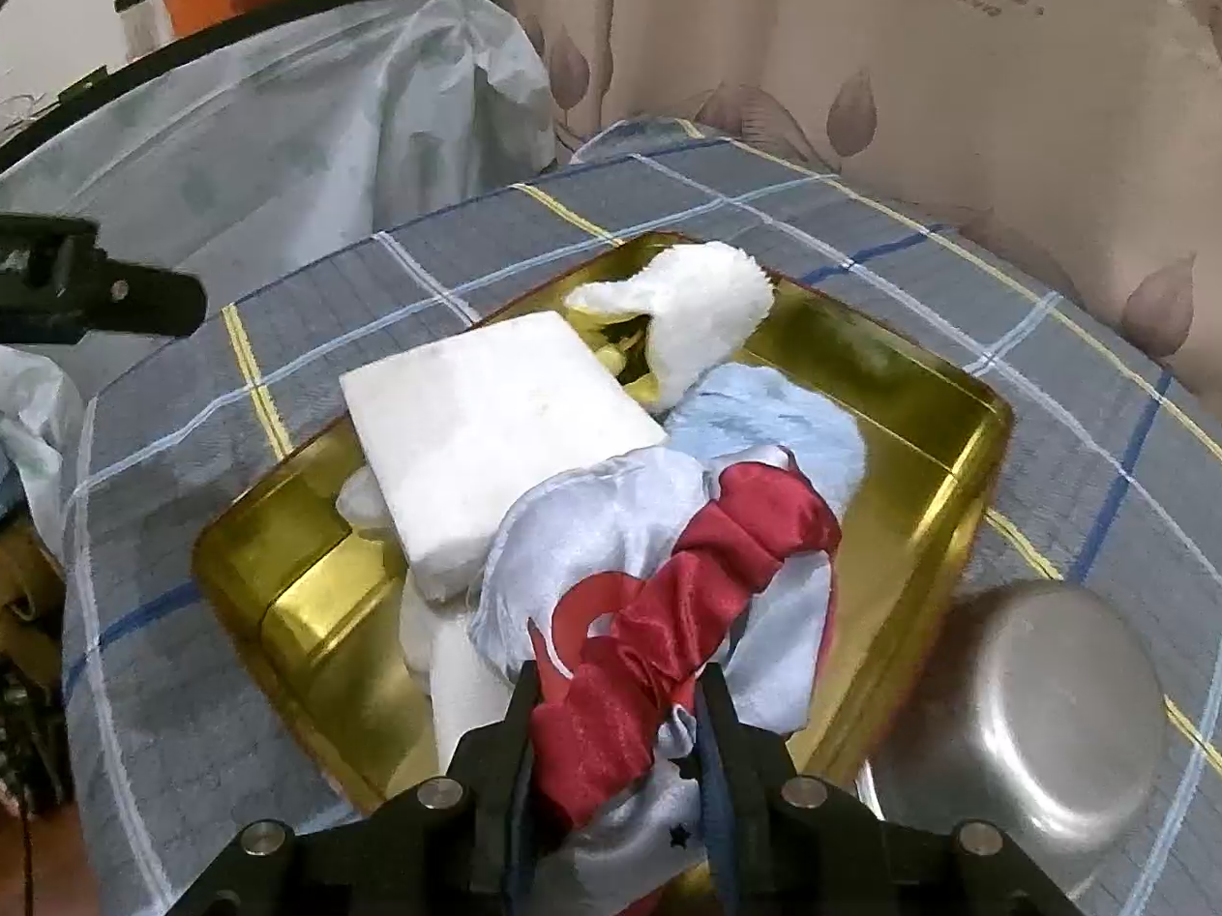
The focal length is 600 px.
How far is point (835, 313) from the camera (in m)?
0.23
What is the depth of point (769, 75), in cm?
42.0
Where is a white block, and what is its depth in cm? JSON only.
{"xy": [466, 420], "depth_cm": 14.6}
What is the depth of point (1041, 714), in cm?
13.0
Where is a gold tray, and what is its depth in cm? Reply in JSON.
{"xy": [305, 595], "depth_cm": 18.4}
